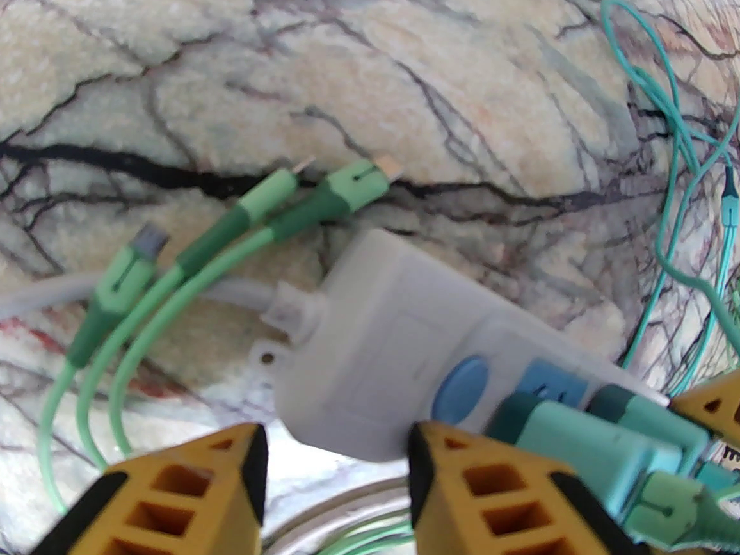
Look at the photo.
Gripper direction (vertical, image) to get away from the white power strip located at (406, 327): down.
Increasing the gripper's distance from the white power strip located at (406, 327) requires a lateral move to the left.
